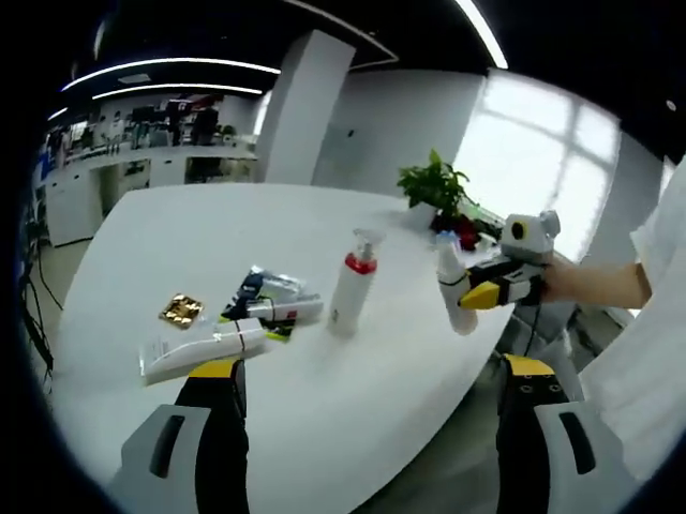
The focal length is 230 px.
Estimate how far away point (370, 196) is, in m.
1.444
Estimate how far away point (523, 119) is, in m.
1.502
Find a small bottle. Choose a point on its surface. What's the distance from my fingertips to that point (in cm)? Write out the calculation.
Where the fingertips would meet: pixel (359, 351), depth ≈ 12.4 cm
Small bottle: pixel (358, 272), depth ≈ 29.5 cm
Ahead = object depth − fingertip depth = 29.5 − 12.4 = 17.1 cm
Right of the fingertips ≈ -0.5 cm
Down from the fingertips ≈ -4.0 cm
Total distance = √(ahead² + right² + down²) = √(17.1² + (-0.5)² + (-4.0)²) = 17.6 cm
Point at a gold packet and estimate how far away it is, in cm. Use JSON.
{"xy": [182, 310], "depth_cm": 26.6}
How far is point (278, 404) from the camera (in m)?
0.214
